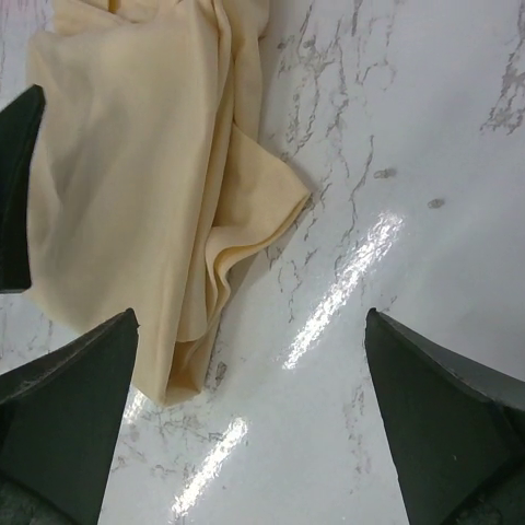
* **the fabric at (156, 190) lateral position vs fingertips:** Left by 5.4 cm.
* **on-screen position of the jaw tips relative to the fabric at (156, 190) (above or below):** Below.
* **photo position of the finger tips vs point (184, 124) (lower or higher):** Lower.
